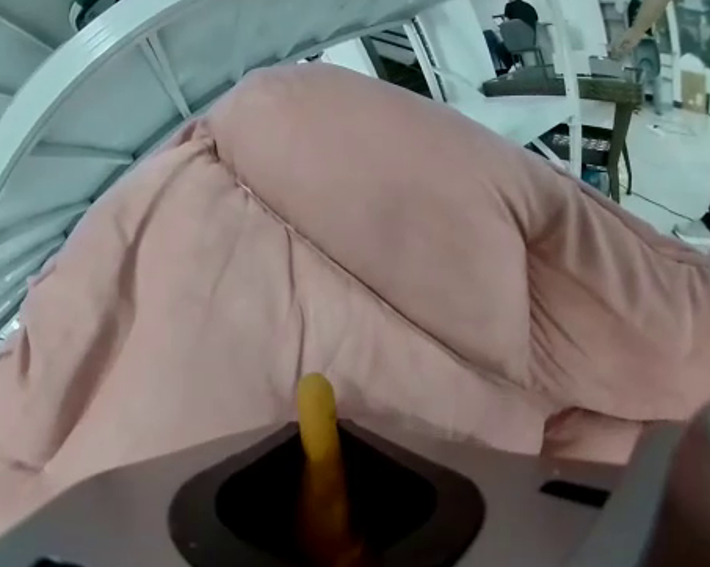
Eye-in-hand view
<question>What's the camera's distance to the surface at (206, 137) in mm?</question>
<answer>176 millimetres</answer>
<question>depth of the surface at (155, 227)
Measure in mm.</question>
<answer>123 millimetres</answer>
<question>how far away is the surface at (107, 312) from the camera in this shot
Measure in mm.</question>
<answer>90 millimetres</answer>
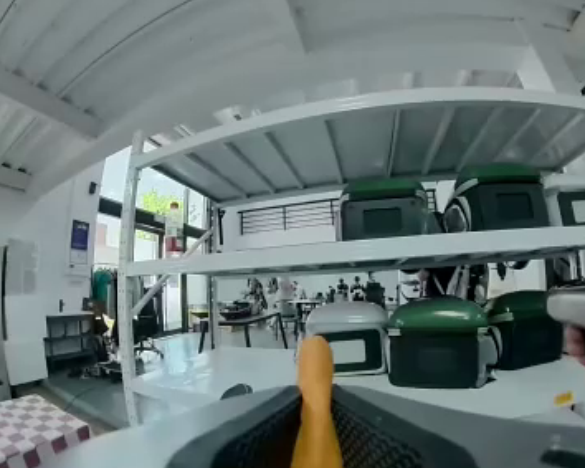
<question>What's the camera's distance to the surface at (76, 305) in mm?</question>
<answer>2896 millimetres</answer>
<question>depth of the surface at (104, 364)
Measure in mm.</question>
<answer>2446 millimetres</answer>
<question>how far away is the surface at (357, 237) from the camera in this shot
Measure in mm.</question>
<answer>762 millimetres</answer>
